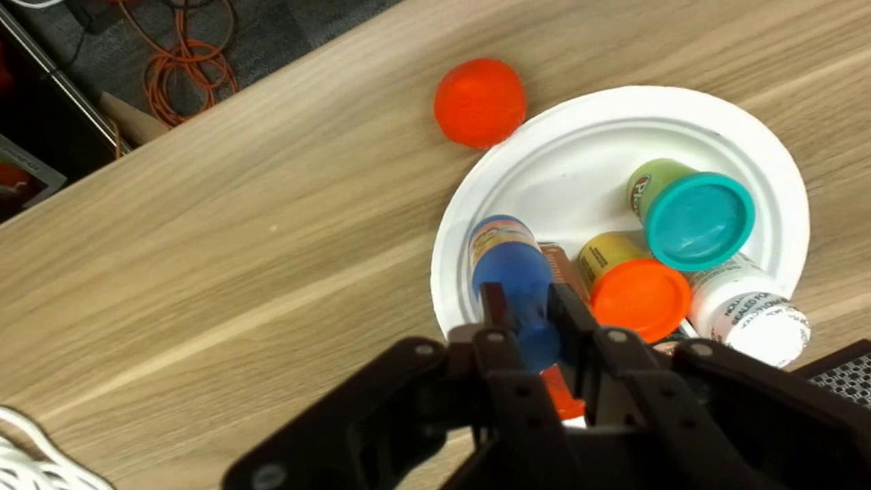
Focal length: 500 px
Measure the lid at 703,211 to the round red-orange plushie at 479,94, straight line.
A: 13cm B: 24cm
A
How broad is the lid at 703,211?
A: 3cm B: 5cm
B
how wide the round red-orange plushie at 479,94 is?
A: 12cm B: 7cm C: 20cm D: 4cm
D
From where the camera stands, is the white plate at 548,177 or the round red-orange plushie at 479,94 closer?
A: the round red-orange plushie B: the white plate
A
